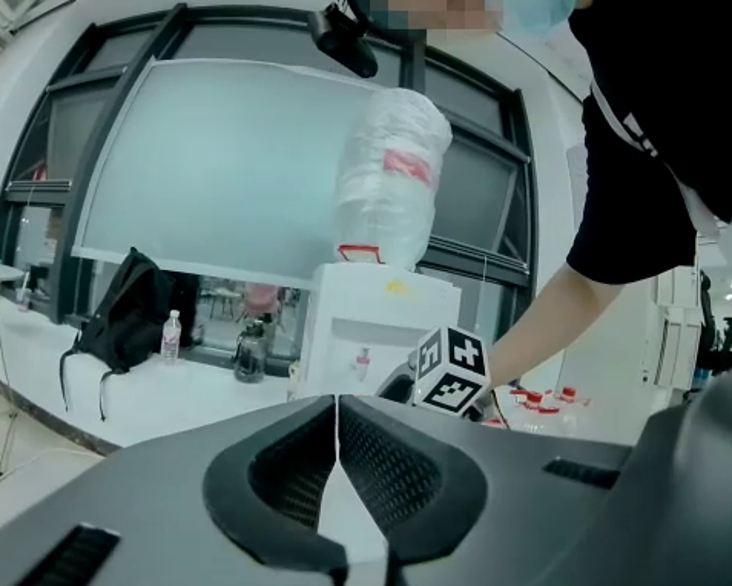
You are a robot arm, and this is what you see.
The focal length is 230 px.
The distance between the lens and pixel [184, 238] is 91.6 centimeters.
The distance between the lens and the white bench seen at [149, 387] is 57.6 centimeters.
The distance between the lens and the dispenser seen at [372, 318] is 45.5 centimeters.
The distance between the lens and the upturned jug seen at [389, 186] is 50.0 centimeters.
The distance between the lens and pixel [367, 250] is 52.9 centimeters.
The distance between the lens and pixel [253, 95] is 96.4 centimeters.
